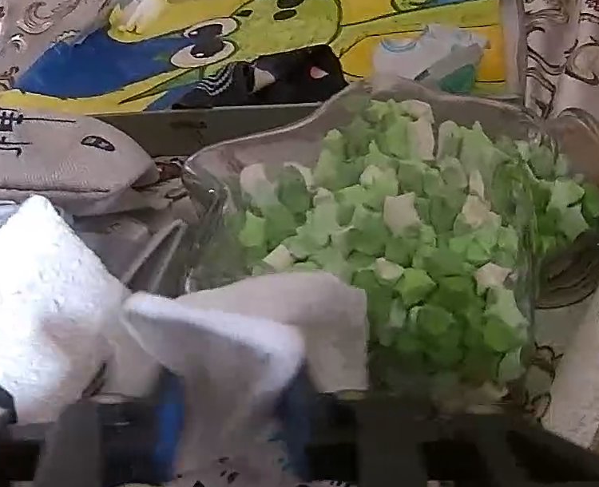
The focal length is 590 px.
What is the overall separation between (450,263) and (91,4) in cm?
52.1

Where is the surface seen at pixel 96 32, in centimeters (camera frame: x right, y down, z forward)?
(-18.6, -19.7, 50.3)

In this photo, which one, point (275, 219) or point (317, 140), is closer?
point (275, 219)

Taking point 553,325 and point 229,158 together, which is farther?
point 229,158

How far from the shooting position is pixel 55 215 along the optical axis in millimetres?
176

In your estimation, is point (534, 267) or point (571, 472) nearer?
point (571, 472)

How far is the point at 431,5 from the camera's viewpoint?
0.442 meters

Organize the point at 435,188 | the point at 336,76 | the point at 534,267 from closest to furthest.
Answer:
the point at 534,267, the point at 435,188, the point at 336,76

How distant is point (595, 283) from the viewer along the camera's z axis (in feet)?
0.637

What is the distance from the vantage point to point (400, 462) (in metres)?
0.075

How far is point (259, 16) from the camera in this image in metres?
0.490

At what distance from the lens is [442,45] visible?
0.304m

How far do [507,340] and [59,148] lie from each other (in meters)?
0.186

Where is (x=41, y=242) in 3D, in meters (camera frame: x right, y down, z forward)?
(-0.079, 0.000, 0.170)

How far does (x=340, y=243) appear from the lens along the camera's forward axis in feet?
0.640

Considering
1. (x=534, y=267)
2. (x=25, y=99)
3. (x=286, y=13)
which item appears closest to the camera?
(x=534, y=267)

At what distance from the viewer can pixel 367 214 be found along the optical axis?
0.202 meters

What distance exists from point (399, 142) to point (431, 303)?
78 mm

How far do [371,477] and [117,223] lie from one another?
0.175 m

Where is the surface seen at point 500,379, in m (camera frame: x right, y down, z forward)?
(0.062, 0.042, 0.172)

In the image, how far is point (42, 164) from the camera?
0.743 ft
